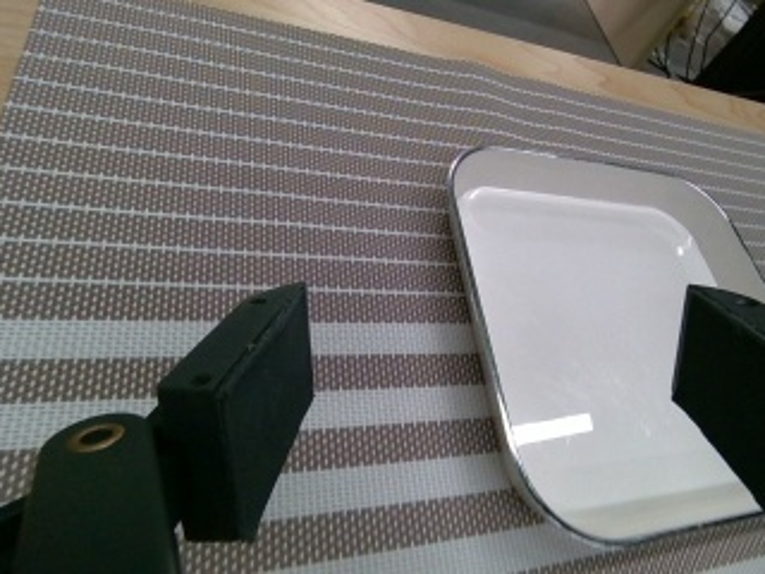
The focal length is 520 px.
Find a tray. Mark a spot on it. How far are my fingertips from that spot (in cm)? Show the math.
Where the fingertips would meet: at (493, 321), depth ≈ 11.4 cm
Tray: at (589, 237), depth ≈ 23.5 cm
Forward = object depth - fingertip depth = 23.5 - 11.4 = 12.1 cm
Right of the fingertips ≈ 5.4 cm
Down from the fingertips ≈ -3.0 cm
Distance = √(forward² + right² + down²) = √(12.1² + 5.4² + (-3.0)²) = 13.6 cm
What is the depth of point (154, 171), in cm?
17.1
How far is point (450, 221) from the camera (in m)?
0.196
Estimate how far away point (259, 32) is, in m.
0.225
